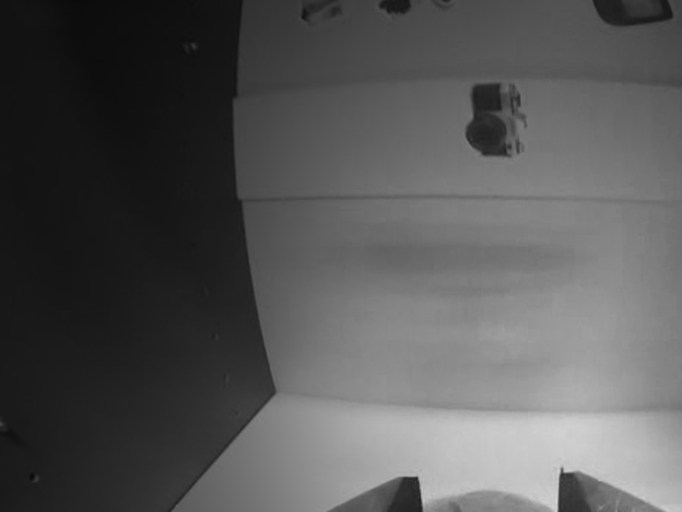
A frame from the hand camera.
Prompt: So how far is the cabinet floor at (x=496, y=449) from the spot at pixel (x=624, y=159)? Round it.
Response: 20 cm

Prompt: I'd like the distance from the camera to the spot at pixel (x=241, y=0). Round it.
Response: 28 cm

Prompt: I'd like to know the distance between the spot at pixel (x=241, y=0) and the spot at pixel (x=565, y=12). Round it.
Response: 20 cm

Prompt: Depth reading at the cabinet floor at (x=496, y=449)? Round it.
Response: 25 cm

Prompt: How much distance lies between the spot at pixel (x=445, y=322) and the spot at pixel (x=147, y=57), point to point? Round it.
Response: 24 cm

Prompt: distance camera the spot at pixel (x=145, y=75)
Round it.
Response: 22 cm

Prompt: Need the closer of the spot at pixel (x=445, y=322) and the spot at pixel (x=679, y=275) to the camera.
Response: the spot at pixel (x=679, y=275)

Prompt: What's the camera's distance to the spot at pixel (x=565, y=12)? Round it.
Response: 21 cm

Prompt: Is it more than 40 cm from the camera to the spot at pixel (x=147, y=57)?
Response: no

